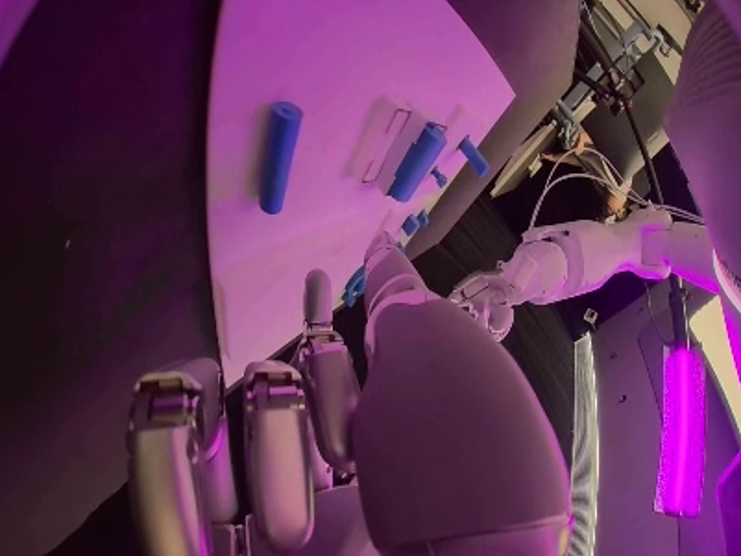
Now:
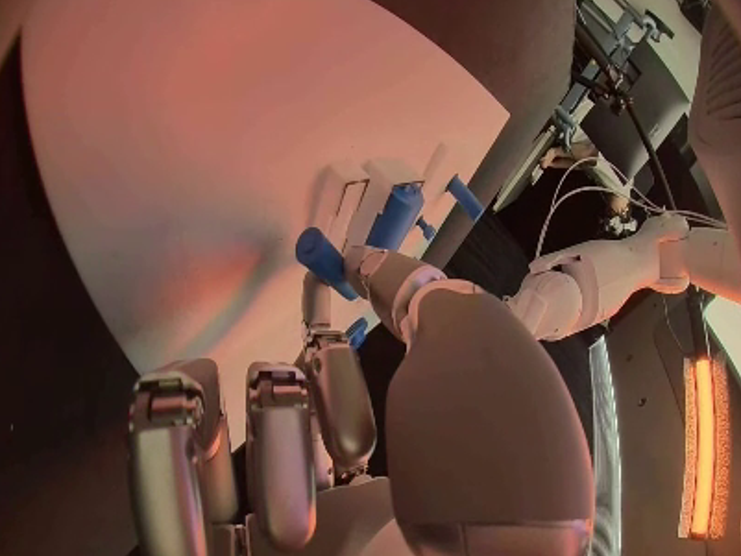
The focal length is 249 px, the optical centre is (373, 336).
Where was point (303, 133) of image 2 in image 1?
[375, 63]
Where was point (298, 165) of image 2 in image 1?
[366, 86]
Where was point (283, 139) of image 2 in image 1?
[363, 62]
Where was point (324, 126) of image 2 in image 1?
[388, 63]
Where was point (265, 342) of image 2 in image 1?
[300, 246]
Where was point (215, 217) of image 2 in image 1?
[307, 101]
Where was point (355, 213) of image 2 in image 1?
[397, 136]
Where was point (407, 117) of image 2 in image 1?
[439, 74]
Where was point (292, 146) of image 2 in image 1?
[366, 70]
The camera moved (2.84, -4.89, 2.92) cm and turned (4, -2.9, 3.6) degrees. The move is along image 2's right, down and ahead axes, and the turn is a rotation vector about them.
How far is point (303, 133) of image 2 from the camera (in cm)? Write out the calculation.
Match in image 1: (375, 63)
Lens distortion: too large to triangulate
Depth ≈ 8.9 cm
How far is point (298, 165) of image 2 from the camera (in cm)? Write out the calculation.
Match in image 1: (366, 86)
Lens distortion: too large to triangulate
Depth ≈ 9.8 cm
